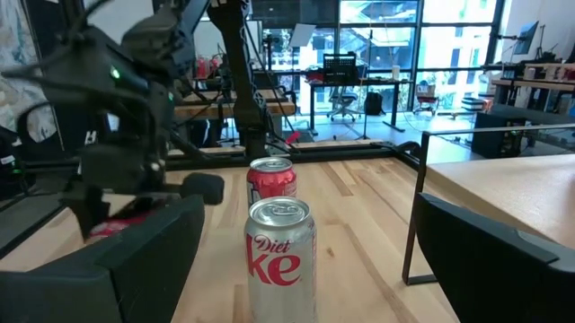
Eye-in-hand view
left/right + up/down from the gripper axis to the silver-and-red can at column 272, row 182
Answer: Go 1 inch left and 4 inches down.
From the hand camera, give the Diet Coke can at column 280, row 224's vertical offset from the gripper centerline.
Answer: Move 3 inches down.
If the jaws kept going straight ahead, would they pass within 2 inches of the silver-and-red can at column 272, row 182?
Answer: no
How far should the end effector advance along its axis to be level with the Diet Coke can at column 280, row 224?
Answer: Around 4 inches forward.
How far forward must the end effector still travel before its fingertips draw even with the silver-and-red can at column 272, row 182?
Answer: Still 9 inches.
